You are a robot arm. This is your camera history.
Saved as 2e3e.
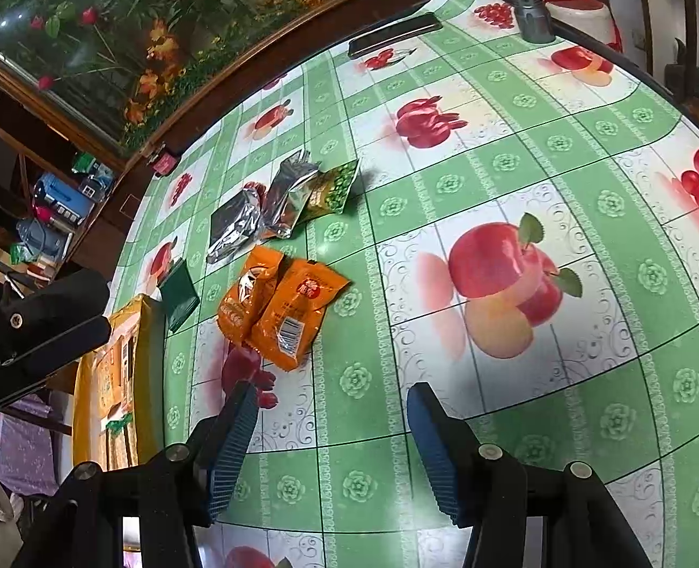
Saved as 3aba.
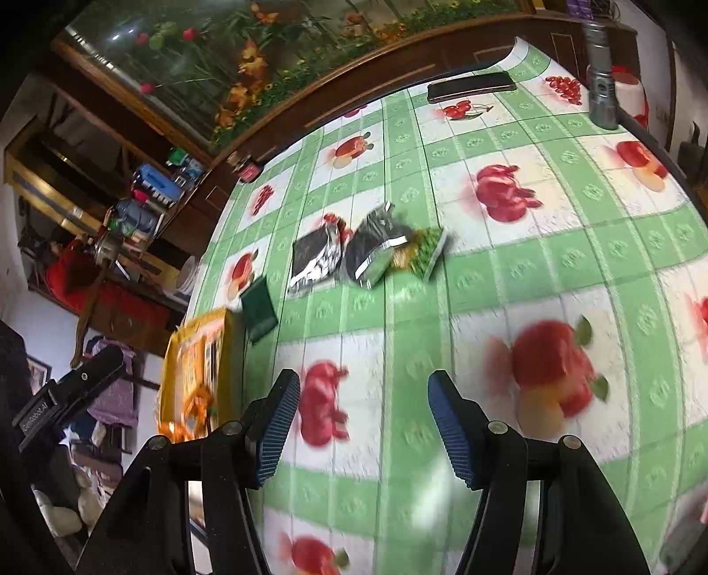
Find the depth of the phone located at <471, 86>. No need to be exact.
approximately 325 millimetres
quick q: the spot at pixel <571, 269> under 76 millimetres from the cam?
no
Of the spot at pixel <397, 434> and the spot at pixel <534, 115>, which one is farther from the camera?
the spot at pixel <534, 115>
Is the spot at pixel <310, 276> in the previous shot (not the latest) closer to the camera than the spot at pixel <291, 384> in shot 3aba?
no
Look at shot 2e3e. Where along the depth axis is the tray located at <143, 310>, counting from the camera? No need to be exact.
approximately 326 millimetres
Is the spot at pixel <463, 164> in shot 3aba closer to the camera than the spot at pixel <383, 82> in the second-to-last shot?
yes
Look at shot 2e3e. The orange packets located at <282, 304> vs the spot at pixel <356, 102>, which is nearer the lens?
the orange packets located at <282, 304>
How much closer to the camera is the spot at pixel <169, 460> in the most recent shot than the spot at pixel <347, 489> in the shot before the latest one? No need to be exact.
117 millimetres
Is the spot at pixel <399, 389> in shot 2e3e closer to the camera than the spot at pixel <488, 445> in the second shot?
no
